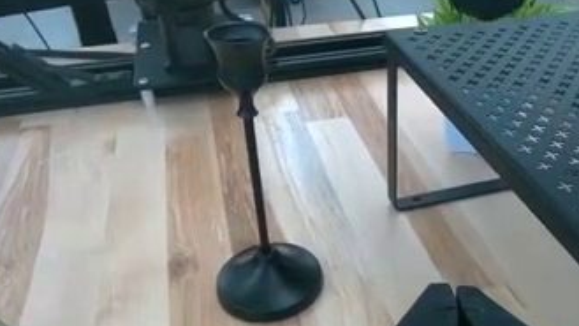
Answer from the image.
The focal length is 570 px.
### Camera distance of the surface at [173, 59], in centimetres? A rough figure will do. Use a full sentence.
Seen from the camera, the surface at [173, 59] lies at a depth of 65 centimetres.

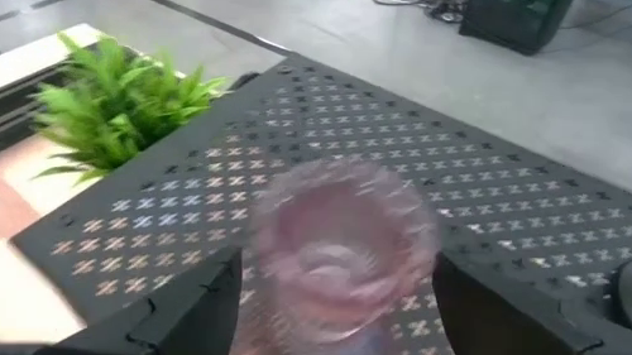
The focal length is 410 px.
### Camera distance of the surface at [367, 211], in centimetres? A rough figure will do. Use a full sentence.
Seen from the camera, the surface at [367, 211] lies at a depth of 10 centimetres.

